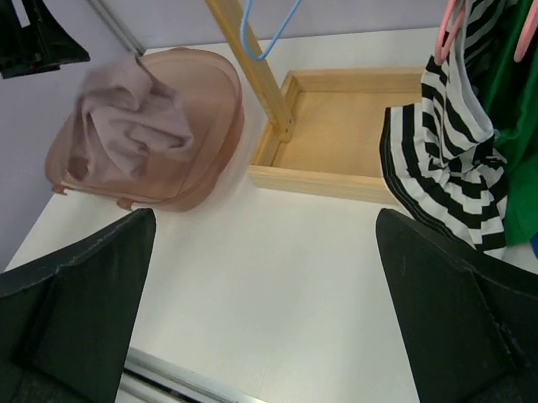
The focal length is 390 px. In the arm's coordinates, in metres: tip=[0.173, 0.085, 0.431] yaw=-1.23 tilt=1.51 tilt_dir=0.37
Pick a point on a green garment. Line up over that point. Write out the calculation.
Green garment: at (532, 97)
Spot straight below the gripper: (394, 378)
Offset right in the picture ≈ 0.181 m
Offset up in the picture ≈ 0.182 m
Picture right, in the arm's axes = (cos(yaw), sin(yaw)) = (cos(-1.23), sin(-1.23)) = (0.334, -0.942)
Picture up, in the arm's axes = (-sin(yaw), cos(yaw)) = (0.942, 0.334)
Move = offset right · picture right + offset up · picture up = 0.181 · (0.334, -0.942) + 0.182 · (0.942, 0.334) = (0.232, -0.110) m
Goal = tip + move = (0.173, 0.085) + (0.232, -0.110) = (0.405, -0.025) m
Length of the move = √(0.232² + (-0.110)²) = 0.257 m
Lined up before moving (within 0.02 m)? 0.257 ≥ 0.02, so no
